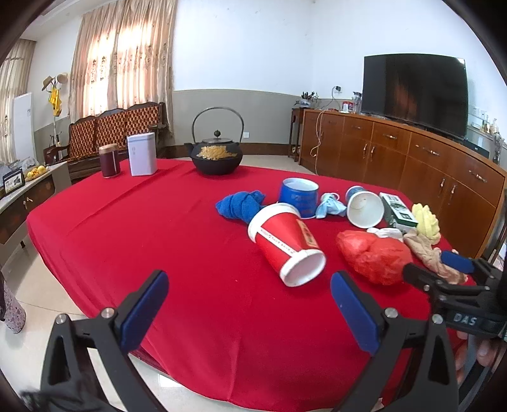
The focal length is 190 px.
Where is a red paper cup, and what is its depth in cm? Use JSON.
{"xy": [285, 244], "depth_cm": 19.7}
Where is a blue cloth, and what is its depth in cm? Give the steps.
Location: (241, 203)
Edge pixels: (235, 219), (242, 191)
Span in pixels = √((242 - 235)² + (219 - 191)²) = 29 px
True span ≈ 4.7 cm
Depth = focal length · true span / span in pixels = 190 · 4.7 / 29 = 30.8 cm
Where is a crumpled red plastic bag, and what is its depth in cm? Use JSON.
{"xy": [374, 257], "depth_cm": 18.8}
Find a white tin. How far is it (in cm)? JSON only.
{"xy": [142, 154], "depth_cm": 49.4}
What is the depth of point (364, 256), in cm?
19.7
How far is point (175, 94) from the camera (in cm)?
209.7
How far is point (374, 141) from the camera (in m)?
1.212
